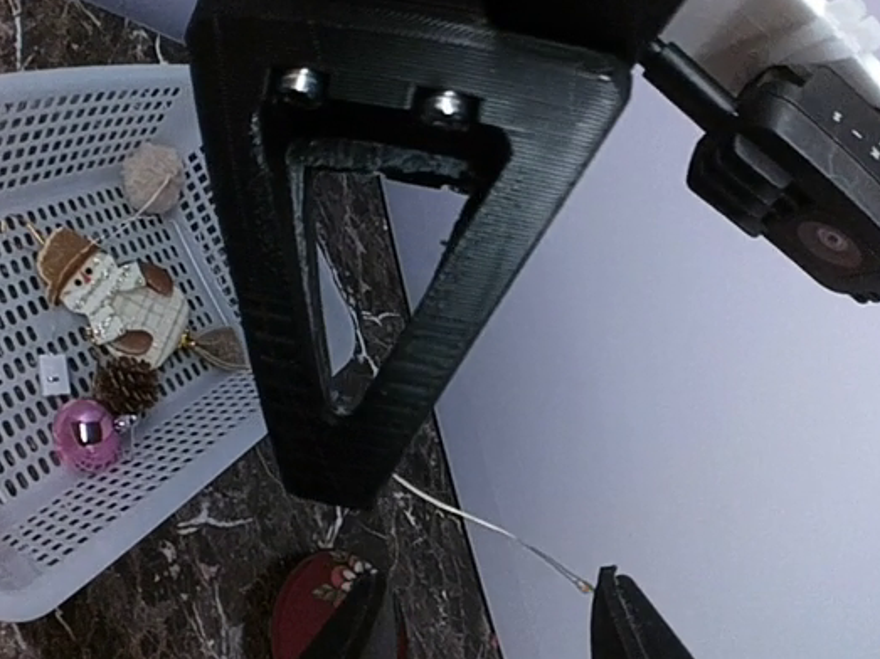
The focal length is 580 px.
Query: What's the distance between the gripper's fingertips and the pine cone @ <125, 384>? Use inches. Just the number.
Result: 13.0
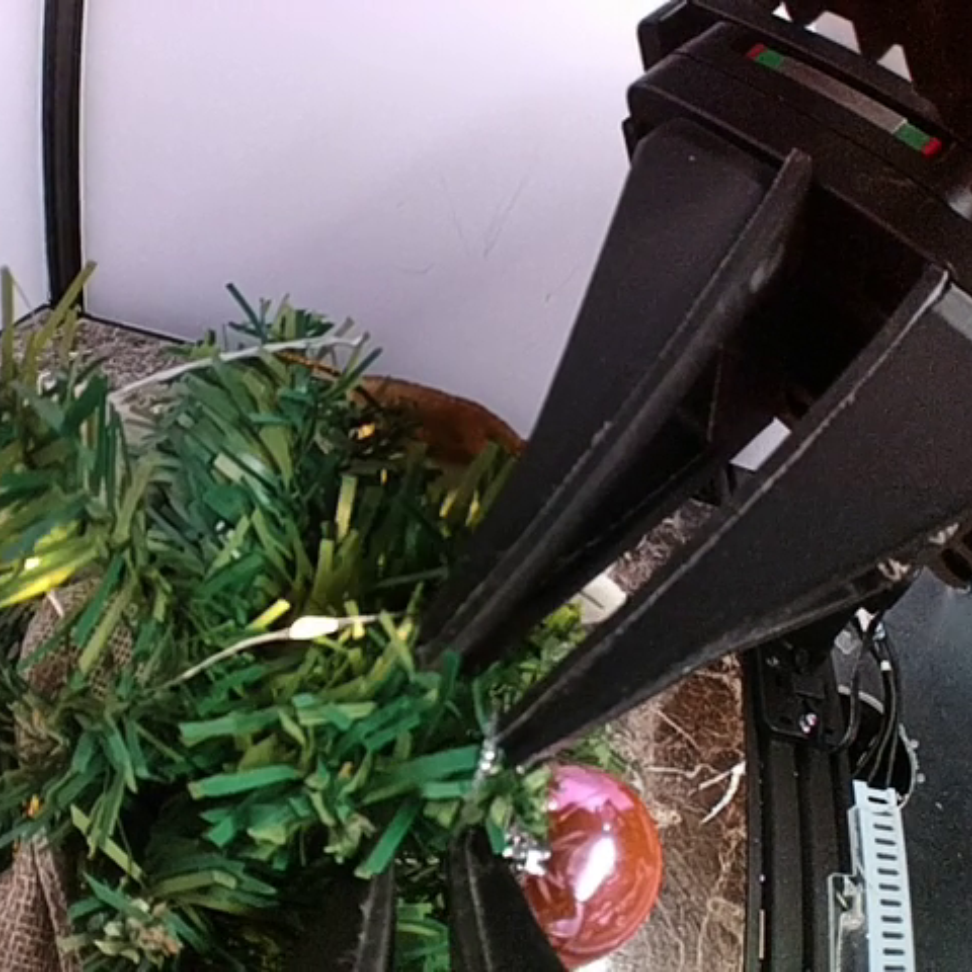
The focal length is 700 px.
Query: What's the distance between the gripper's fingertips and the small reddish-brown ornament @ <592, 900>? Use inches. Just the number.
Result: 1.9
